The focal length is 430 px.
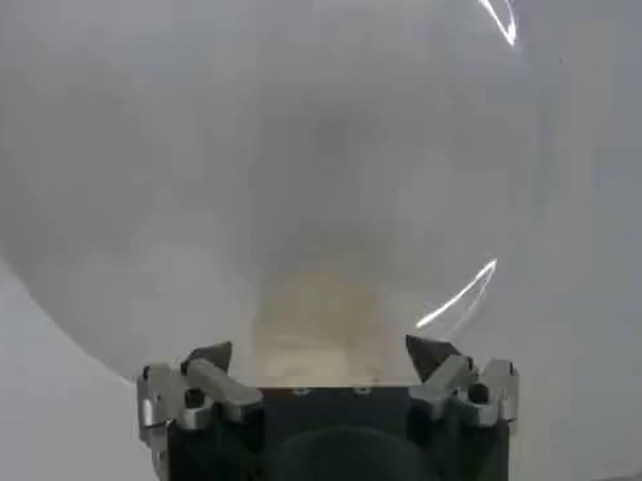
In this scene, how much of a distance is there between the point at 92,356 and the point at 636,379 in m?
0.409

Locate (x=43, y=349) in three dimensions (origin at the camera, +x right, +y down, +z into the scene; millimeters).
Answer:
(-153, 60, 225)

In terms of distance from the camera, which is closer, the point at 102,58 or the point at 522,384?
the point at 102,58

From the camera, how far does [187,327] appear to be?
0.242 meters

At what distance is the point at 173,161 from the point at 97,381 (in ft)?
0.433

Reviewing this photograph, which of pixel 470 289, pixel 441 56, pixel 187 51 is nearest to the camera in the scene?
pixel 187 51

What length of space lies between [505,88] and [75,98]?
0.250 m

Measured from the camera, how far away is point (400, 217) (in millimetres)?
275

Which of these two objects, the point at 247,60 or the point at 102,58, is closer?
the point at 102,58

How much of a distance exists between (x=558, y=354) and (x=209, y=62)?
1.051 ft

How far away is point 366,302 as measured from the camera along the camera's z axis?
27.6cm

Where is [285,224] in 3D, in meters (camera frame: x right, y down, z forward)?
(-0.021, -0.010, 0.253)

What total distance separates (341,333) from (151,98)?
0.177m

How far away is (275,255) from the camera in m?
0.253

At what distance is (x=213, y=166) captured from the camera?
237mm

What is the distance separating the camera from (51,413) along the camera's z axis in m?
0.230

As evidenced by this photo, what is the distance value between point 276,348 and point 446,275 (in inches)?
4.86

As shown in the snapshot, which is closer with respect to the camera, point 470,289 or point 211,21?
point 211,21

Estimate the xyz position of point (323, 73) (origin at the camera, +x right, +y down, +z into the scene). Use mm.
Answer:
(1, -96, 249)

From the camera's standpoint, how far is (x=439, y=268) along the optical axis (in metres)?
0.289

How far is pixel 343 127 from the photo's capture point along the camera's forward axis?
0.842 ft

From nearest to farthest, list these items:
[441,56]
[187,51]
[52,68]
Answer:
[52,68] < [187,51] < [441,56]

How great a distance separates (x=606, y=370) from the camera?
346 millimetres
